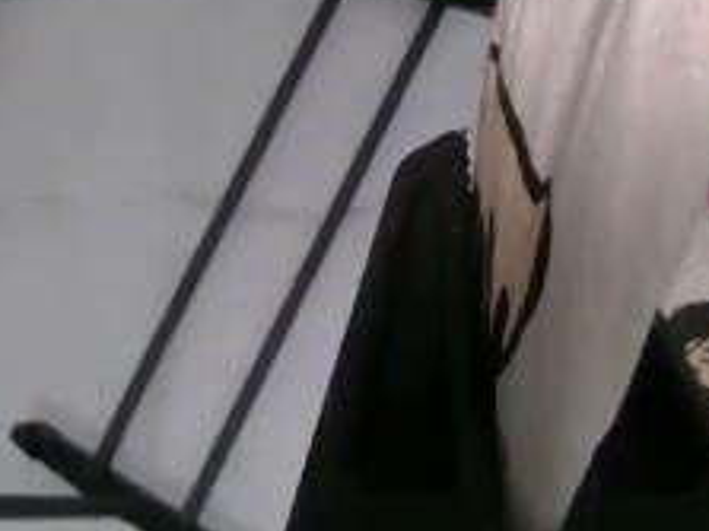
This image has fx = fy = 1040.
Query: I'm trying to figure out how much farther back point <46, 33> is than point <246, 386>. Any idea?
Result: 0.27 m
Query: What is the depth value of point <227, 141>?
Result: 1.32 m
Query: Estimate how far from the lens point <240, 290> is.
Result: 1.26 m
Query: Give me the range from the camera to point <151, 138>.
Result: 1.37 m
